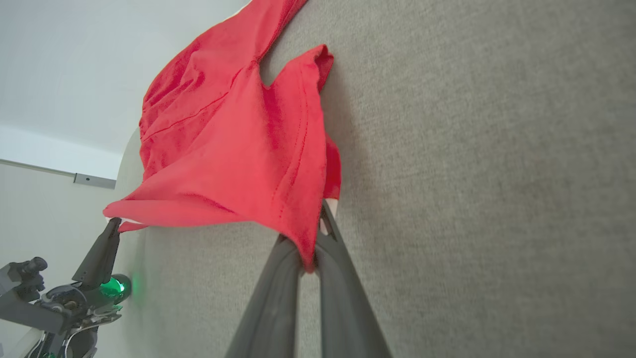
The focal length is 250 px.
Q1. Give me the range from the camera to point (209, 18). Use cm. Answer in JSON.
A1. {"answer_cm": 44.7}

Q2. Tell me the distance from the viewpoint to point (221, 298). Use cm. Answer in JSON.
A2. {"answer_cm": 21.5}

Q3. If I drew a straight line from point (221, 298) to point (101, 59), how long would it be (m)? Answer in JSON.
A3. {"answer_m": 0.624}

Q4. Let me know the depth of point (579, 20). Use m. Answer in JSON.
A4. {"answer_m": 0.102}

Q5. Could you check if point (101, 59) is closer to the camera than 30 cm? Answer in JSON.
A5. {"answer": false}

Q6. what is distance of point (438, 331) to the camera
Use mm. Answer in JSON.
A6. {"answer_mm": 113}

